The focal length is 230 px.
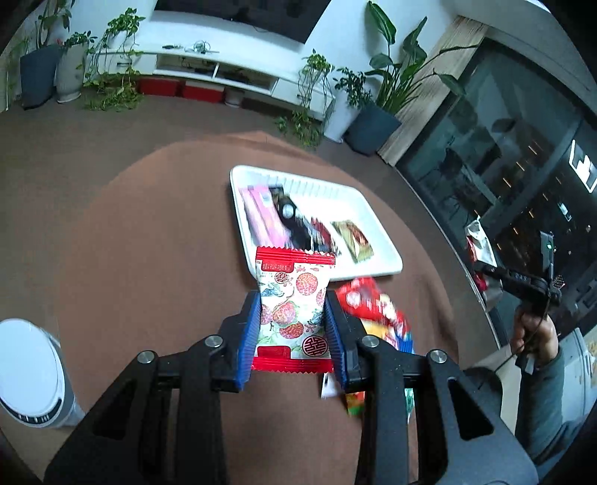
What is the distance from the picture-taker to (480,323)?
148.7 cm

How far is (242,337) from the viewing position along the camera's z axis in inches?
3.21

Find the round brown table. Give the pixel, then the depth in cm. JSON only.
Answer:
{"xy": [149, 243], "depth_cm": 24.9}

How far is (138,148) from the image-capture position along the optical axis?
3.246 ft

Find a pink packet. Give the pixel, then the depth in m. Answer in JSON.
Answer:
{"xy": [259, 222], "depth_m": 0.306}

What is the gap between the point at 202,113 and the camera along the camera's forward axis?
1.449 meters

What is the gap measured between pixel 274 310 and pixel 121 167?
1.186 metres

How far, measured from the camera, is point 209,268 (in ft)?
0.880

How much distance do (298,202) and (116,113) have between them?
1.595 m

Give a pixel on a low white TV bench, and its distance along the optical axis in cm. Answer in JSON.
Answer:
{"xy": [224, 71], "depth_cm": 148.1}

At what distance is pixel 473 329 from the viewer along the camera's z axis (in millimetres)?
1373

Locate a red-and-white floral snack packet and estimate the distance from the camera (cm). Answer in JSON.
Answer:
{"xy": [293, 310], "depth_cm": 11.5}

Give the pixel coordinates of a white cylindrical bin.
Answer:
[30, 377]

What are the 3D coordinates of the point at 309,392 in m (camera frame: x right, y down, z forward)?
(0.020, 0.175, 0.220)

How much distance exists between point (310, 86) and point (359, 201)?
62.97 inches

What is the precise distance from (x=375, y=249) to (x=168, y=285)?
36.3 centimetres

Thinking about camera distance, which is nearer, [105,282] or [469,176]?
[105,282]

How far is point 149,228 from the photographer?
0.259 m

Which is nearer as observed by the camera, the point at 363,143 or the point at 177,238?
the point at 177,238

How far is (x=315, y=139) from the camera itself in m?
1.915

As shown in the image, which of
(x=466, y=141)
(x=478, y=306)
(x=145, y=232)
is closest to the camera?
(x=145, y=232)

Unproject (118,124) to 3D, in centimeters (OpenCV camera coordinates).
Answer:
(-109.9, -73.1, 102.4)

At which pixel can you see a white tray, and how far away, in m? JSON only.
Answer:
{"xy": [368, 220], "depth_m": 0.460}
